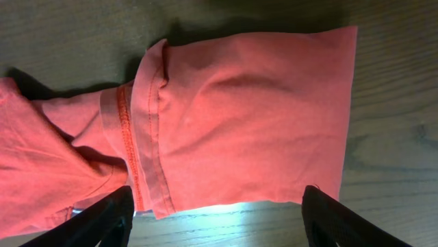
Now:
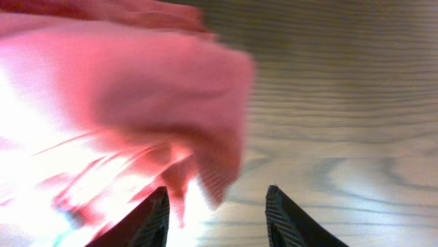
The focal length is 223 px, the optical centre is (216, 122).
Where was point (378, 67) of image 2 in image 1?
[378, 43]
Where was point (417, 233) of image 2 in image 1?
out of view
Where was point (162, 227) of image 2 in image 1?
on the gripper
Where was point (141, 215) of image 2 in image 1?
on the gripper
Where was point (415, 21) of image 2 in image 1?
out of view
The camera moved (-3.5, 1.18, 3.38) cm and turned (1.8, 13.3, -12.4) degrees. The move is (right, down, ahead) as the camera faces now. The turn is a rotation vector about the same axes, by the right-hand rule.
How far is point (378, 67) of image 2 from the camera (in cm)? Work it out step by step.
In image 1: (378, 43)
Lens distortion: small
Corrected for the turn = (378, 43) rotated by (-1.8, -13.3, 12.4) degrees = (319, 87)
Shift in x = 319 - 378 = -59 px
Pixels from centre = 319 - 216 = 103 px
Depth = (focal length * move right - pixels from centre * move ahead) / shift = (223 * (-3.5) - 103 * 3.38) / (-59) = (-780.5 - 348.14) / (-59) = -1128.64 / (-59) = 19.1 cm
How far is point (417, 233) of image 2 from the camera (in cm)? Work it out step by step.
In image 1: out of view, so can't triangulate
Estimated depth ≈ 26.4 cm
